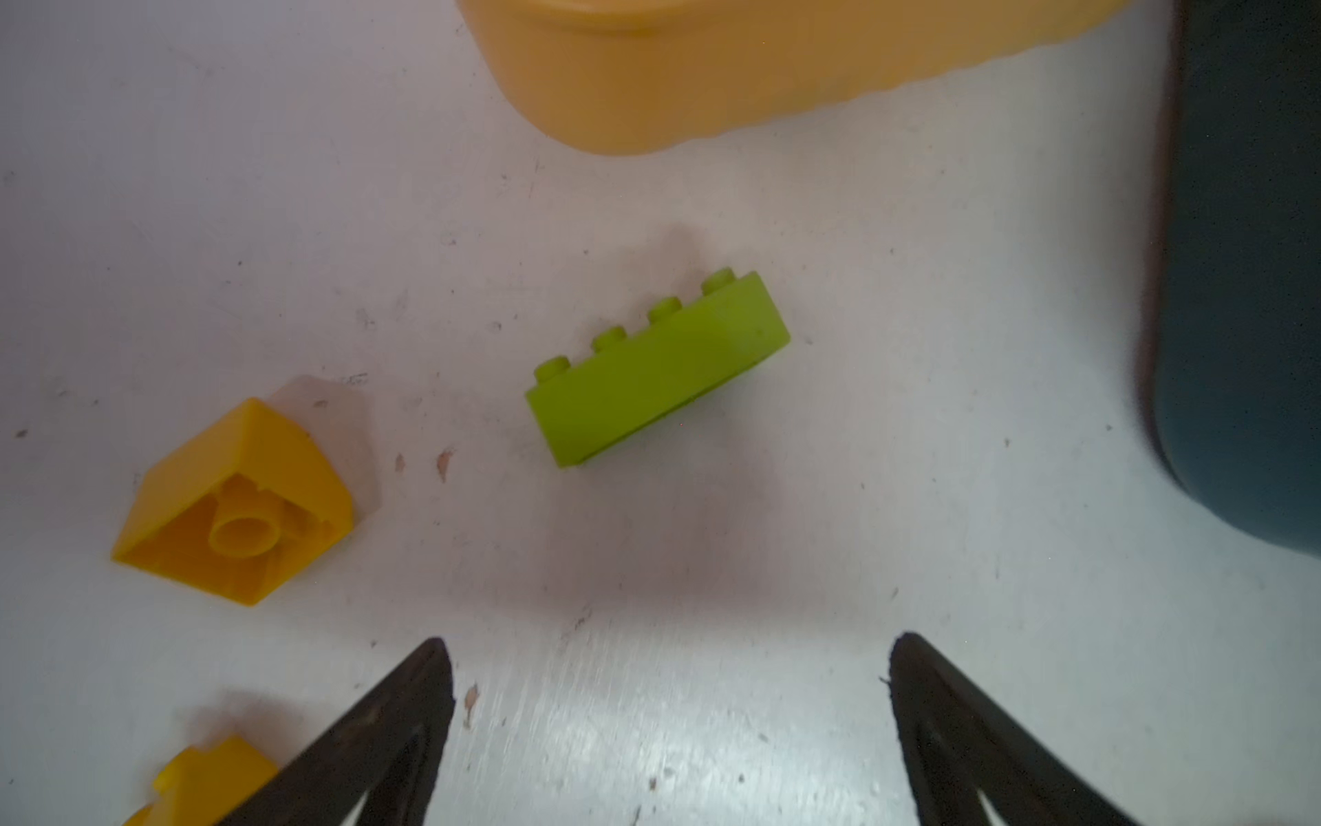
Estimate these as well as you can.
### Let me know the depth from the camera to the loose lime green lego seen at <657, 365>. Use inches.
Roughly 4.4 in

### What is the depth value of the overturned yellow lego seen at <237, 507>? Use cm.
Roughly 11.1 cm

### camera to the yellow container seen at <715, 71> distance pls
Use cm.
Roughly 10.9 cm

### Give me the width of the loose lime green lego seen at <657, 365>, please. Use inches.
Roughly 0.8 in

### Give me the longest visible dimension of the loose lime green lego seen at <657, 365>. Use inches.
Roughly 2.5 in

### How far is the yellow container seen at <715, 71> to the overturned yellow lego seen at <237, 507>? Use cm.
Roughly 15.0 cm

